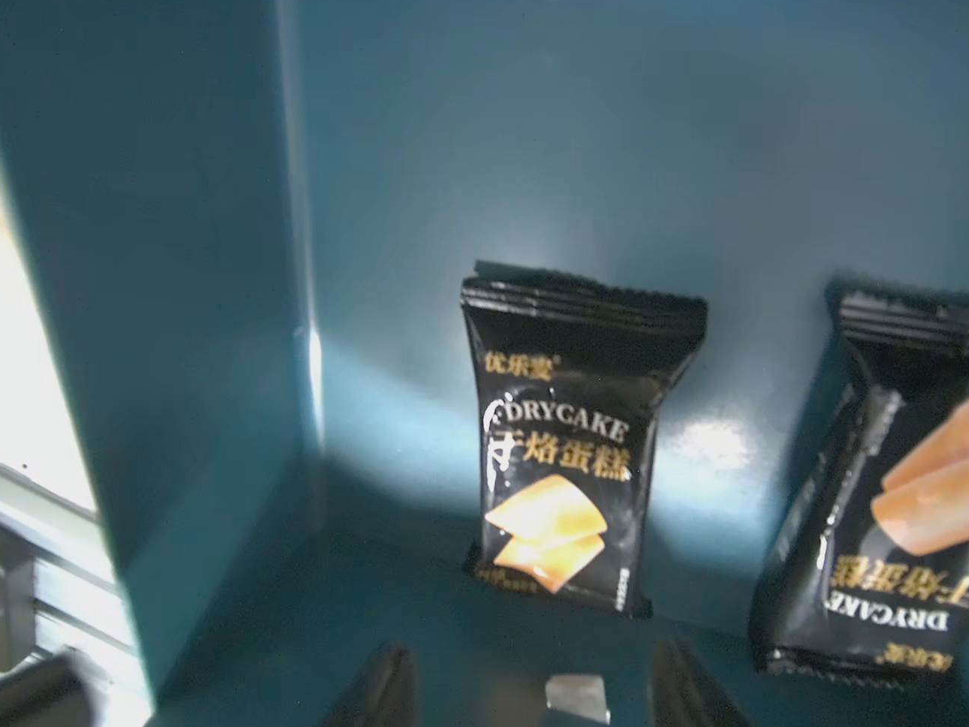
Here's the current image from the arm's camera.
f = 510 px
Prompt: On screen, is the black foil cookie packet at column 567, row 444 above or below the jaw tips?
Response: In the frame, the black foil cookie packet at column 567, row 444 is above the jaw tips.

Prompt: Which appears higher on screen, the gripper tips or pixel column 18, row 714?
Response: In the photo, the gripper tips appear higher than pixel column 18, row 714.

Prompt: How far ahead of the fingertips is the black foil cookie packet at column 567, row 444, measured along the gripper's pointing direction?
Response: Still 3.6 centimeters.

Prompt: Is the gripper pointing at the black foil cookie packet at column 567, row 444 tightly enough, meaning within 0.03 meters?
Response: Yes.

